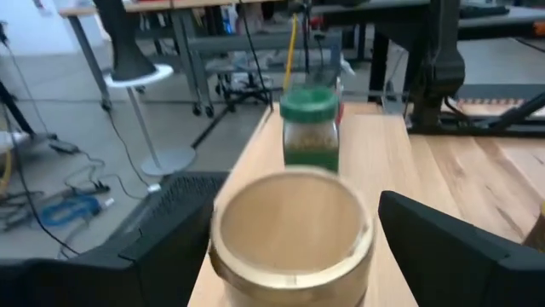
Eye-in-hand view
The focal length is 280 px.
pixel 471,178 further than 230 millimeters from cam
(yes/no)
yes
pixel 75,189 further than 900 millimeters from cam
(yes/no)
yes
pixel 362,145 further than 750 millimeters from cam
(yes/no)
no
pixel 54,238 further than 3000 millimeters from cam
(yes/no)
no
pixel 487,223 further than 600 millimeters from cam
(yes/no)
no
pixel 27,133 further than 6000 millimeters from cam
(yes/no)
no
